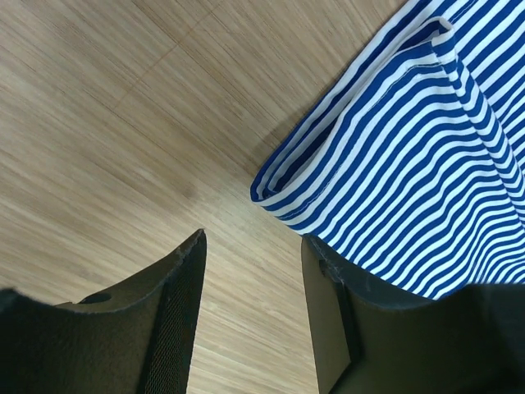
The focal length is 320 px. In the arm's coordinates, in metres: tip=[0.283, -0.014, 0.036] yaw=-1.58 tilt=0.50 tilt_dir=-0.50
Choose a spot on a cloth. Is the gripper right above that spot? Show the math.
Cloth: pixel (402, 170)
Where the gripper would land: (244, 212)
Gap right in the picture ≈ 0.092 m
Gap up in the picture ≈ 0.016 m
Picture right, in the arm's axes = (cos(yaw), sin(yaw)) = (cos(-1.58), sin(-1.58)) = (-0.009, -1.000)
Picture up, in the arm's axes = (-sin(yaw), cos(yaw)) = (1.000, -0.009)
Move = gap right × picture right + gap up × picture up = 0.092 × (-0.009, -1.000) + 0.016 × (1.000, -0.009) = (0.015, -0.092) m
New position = tip + move = (0.283, -0.014) + (0.015, -0.092) = (0.298, -0.106) m
Length of the move = √(0.015² + (-0.092)²) = 0.093 m
Lined up (within 0.02 m)? 0.093 ≥ 0.02, so no
